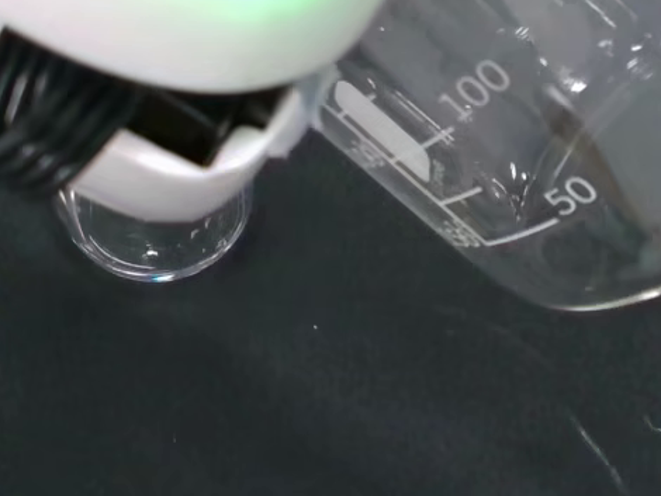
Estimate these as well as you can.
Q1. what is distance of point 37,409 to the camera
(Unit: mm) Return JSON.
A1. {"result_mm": 261}

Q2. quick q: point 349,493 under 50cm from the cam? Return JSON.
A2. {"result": true}

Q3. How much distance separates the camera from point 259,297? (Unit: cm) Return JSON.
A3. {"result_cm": 28.0}

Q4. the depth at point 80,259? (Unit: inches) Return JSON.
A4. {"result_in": 11.0}

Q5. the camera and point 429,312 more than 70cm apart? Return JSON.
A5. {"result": false}

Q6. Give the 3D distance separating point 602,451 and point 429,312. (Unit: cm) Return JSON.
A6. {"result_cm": 6.7}

